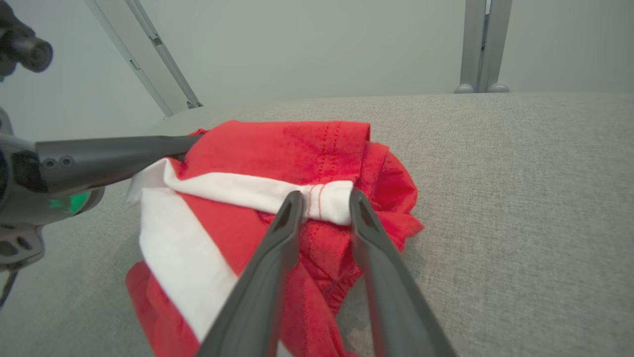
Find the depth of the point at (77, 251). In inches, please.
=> 9.8
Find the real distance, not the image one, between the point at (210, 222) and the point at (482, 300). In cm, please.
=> 13.1
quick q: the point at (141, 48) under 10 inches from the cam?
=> no
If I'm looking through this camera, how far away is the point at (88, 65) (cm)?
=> 70.4
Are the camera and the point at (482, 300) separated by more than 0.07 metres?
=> yes
